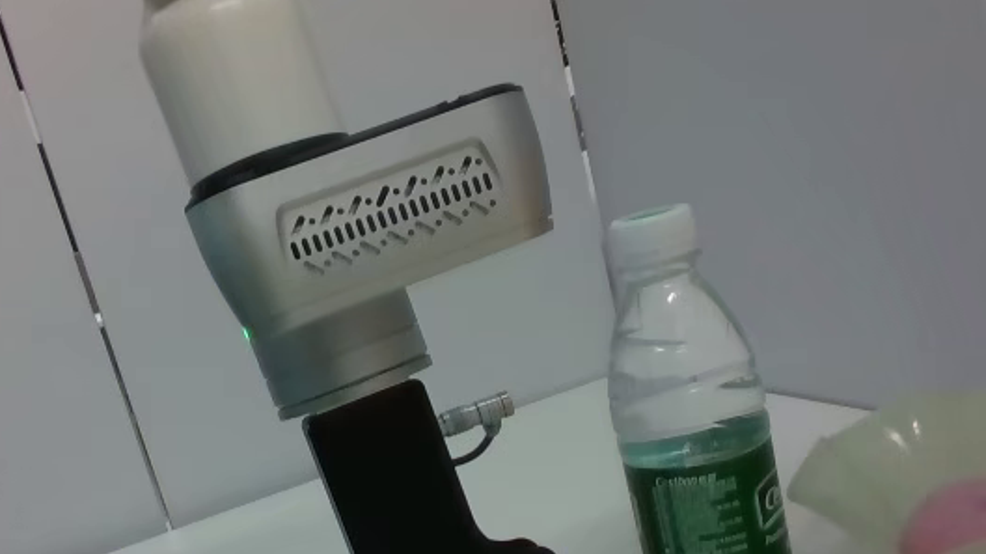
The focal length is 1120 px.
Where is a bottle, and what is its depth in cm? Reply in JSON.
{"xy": [698, 463], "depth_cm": 43.8}
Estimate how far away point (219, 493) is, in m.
0.863
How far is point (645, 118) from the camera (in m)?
0.814
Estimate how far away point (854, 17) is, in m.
0.608
